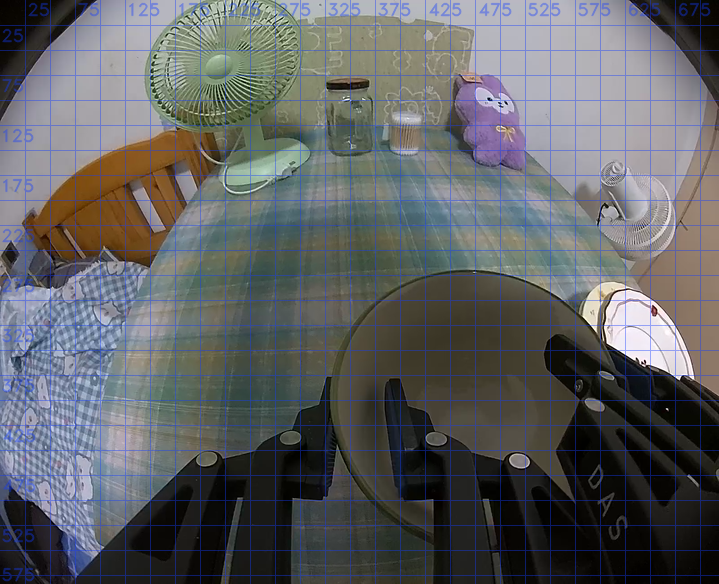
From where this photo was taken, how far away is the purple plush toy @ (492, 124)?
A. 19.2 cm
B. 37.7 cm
B
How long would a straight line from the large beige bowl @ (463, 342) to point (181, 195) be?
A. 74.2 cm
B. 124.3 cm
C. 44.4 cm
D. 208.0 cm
A
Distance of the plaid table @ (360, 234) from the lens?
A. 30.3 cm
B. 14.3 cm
A
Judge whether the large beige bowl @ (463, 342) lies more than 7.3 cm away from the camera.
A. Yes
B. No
A
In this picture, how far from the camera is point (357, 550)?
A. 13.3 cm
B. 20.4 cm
A
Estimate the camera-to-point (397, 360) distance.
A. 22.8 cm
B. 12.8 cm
B
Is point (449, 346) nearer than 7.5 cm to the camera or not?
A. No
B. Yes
A
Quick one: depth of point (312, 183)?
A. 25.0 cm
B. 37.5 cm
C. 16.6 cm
B
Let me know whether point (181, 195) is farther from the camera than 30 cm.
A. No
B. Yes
B
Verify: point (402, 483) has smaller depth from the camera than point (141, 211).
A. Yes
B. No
A
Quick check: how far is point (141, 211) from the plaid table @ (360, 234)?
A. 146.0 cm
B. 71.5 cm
B
